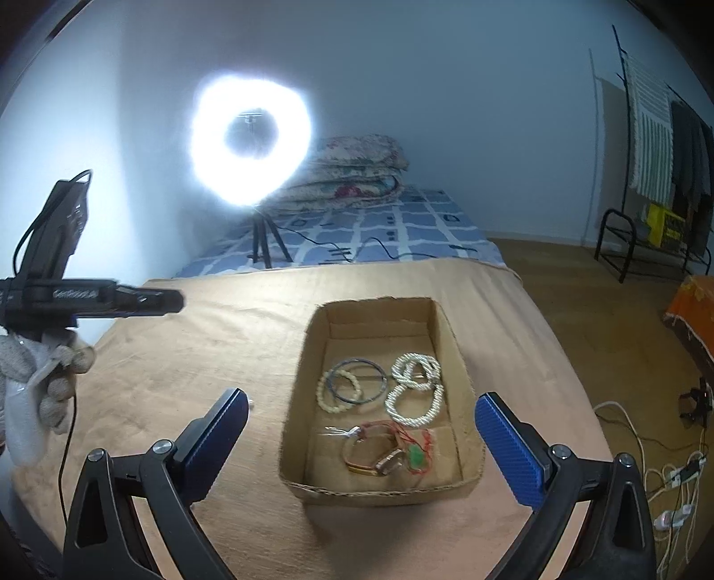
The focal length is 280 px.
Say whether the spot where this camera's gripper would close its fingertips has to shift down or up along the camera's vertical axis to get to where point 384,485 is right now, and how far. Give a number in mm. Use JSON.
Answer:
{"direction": "down", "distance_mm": 130}

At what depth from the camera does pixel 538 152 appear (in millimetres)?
1234

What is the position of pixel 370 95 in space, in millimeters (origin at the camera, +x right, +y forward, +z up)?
(67, 1172, 1184)

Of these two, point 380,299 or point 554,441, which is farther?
point 380,299

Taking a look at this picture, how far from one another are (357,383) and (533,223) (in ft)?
5.929

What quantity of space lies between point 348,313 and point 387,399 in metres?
0.141

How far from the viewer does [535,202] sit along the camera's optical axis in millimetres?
1434

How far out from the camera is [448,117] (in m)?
1.210

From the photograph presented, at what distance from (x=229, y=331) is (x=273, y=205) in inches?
33.90

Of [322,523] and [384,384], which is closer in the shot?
[322,523]

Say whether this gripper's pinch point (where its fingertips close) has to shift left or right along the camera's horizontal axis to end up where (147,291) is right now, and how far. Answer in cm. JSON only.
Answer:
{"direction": "left", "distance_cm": 15.9}

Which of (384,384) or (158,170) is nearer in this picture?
(384,384)

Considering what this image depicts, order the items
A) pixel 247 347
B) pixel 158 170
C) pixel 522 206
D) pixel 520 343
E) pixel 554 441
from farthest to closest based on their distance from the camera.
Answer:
pixel 522 206 → pixel 158 170 → pixel 247 347 → pixel 520 343 → pixel 554 441

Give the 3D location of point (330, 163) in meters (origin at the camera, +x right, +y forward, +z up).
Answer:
(-0.114, 1.021, 0.607)

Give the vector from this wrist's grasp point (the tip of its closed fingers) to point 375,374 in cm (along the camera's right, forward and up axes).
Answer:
(2.1, 21.8, -4.5)

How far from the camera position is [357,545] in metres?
0.180

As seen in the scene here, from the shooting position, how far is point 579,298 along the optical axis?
3.328 feet

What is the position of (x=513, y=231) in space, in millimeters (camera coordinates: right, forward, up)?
(1037, 1577, 531)

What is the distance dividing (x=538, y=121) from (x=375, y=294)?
166.7 centimetres

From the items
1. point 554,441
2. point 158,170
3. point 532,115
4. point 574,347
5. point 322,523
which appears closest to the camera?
point 322,523

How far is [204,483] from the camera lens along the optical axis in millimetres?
64

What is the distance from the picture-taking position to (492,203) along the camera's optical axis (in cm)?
149.4

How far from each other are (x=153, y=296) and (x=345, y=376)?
9.56 inches

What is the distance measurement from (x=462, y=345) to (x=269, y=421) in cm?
28.4

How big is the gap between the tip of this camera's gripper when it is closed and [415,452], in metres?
0.160

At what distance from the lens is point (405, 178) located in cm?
145.9

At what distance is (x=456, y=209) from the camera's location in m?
1.069
